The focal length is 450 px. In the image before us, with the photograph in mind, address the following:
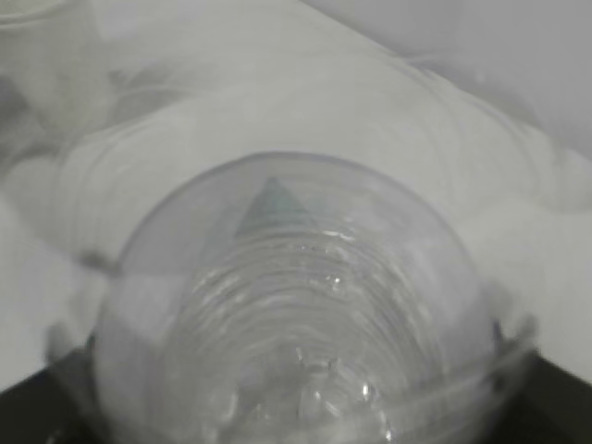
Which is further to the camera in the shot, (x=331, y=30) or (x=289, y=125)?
(x=331, y=30)

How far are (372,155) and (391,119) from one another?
0.132ft

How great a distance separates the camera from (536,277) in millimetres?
216

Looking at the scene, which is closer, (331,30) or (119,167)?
(119,167)

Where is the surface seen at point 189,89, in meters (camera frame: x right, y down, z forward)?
(-0.079, -0.084, 0.331)

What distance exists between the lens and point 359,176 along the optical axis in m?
0.268

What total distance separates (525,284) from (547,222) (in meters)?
0.044

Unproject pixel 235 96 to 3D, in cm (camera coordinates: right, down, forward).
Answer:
(-4.5, -7.7, 32.4)

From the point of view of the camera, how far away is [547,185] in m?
0.257

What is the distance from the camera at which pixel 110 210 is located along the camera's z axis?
25.4 centimetres

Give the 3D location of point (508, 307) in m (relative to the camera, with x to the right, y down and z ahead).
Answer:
(0.095, 0.046, 0.207)

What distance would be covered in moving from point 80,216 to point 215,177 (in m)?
0.076

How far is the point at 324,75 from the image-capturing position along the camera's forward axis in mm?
342

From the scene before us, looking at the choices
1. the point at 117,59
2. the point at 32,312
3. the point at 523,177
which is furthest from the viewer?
the point at 117,59

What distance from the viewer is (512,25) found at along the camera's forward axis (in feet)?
0.973

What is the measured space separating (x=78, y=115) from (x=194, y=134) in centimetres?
8.1

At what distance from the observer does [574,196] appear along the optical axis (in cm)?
25.1

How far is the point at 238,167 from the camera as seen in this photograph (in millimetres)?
276

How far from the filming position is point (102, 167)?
10.91 inches

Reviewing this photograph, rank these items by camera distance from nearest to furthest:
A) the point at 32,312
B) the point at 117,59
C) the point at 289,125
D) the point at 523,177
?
1. the point at 32,312
2. the point at 523,177
3. the point at 289,125
4. the point at 117,59

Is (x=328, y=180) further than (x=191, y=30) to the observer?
No

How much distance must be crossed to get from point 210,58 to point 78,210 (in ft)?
0.546

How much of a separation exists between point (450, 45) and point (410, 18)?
0.139 ft
